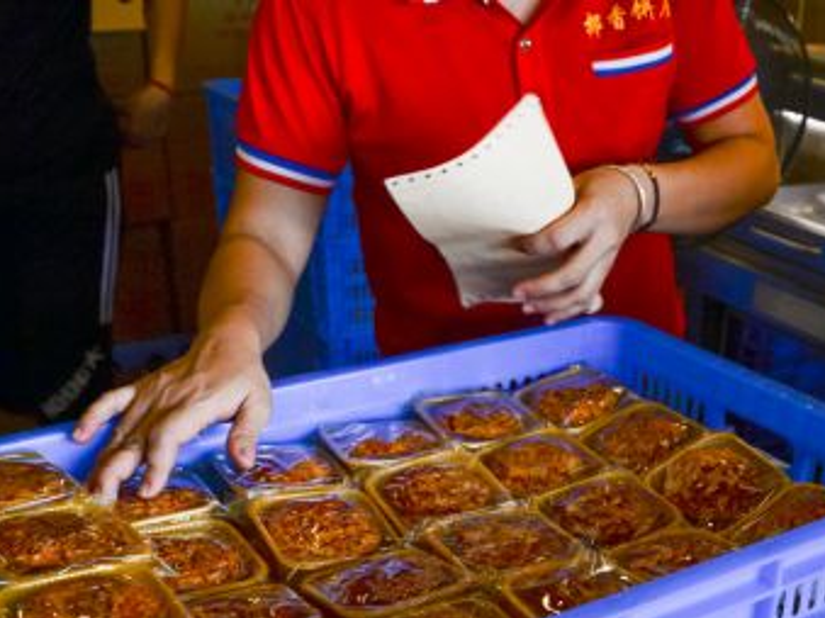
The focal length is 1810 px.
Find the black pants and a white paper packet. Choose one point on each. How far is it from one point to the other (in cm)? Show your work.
Black pants: pixel (23, 288), depth ≈ 259.4 cm
White paper packet: pixel (490, 203), depth ≈ 170.6 cm
Gap across the image ≈ 62.0 cm
Depth gap = 259.4 − 170.6 = 88.8 cm
Straight-line distance = √(gap across the image² + depth gap²) = √(62.0² + 88.8²) = 108.3 cm
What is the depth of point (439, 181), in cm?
170.6
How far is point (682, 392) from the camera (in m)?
1.76
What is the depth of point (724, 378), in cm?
171.0
